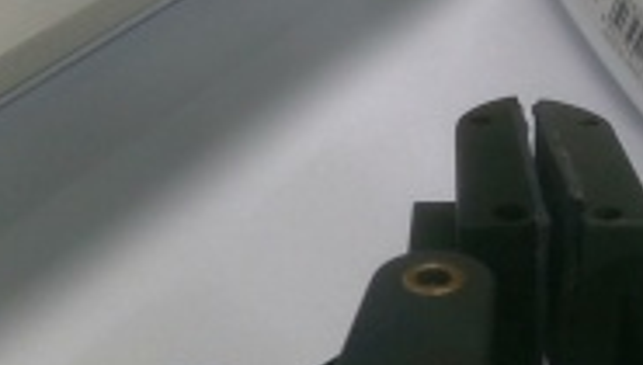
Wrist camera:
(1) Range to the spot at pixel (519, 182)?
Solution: Roughly 0.092 meters.
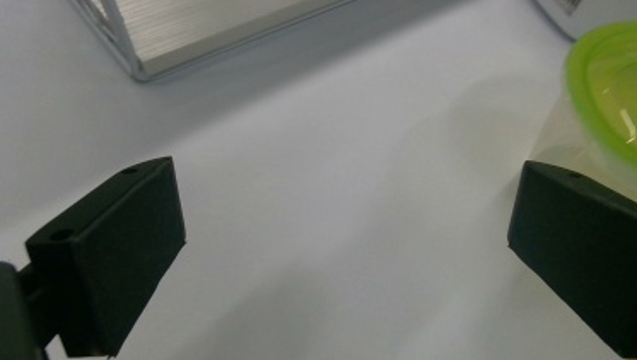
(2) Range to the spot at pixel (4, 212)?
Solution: Roughly 0.153 meters.
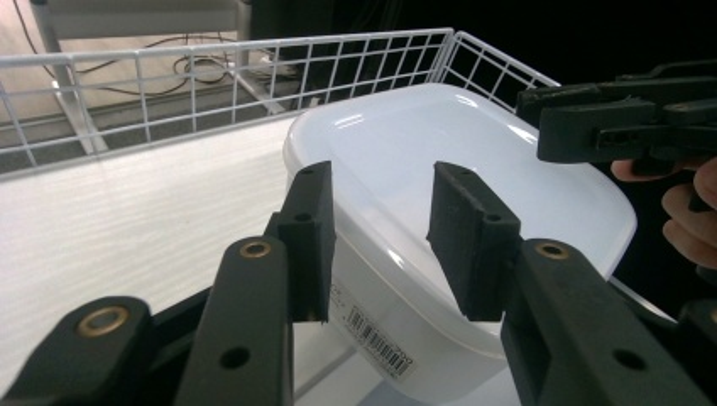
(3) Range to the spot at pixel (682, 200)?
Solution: Roughly 0.185 meters.
